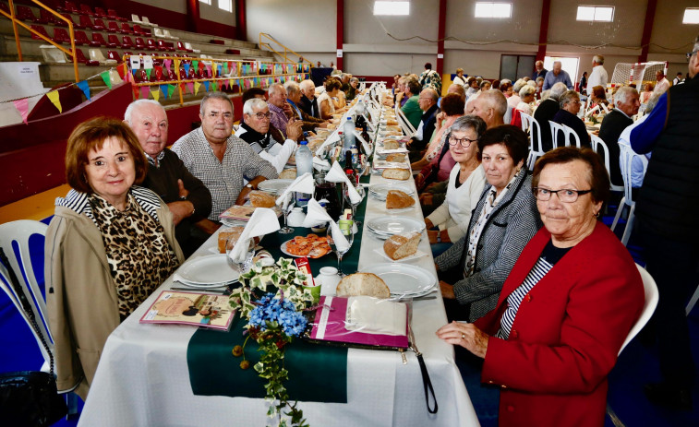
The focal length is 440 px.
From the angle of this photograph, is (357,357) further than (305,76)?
No

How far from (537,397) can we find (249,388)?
77cm

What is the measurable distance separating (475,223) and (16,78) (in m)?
6.91

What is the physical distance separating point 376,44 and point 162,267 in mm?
17699

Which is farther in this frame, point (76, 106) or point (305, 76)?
point (305, 76)

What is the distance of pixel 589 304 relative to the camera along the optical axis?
1.07m

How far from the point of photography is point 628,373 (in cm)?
215

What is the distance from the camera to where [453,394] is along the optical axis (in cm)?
103

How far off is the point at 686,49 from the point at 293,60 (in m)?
15.4

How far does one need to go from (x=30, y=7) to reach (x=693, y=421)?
10364mm

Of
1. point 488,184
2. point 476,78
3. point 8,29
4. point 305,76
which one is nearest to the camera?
point 488,184

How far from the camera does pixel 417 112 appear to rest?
21.0 feet

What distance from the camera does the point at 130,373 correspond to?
1123mm

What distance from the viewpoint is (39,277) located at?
115 inches

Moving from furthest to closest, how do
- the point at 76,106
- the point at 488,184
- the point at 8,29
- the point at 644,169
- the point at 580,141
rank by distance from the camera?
the point at 8,29
the point at 76,106
the point at 580,141
the point at 644,169
the point at 488,184

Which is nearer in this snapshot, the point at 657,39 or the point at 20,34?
the point at 20,34

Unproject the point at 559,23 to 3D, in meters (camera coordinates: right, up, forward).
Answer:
(8.13, 7.38, 16.91)

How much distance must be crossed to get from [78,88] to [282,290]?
20.1 ft

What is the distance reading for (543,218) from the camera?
4.17 feet

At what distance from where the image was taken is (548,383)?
110cm

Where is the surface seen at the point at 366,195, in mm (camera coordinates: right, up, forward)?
(98, 104, 2572)

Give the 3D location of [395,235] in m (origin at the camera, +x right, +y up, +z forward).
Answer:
(0.18, -0.09, 1.70)

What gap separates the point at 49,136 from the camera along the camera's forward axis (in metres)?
5.05
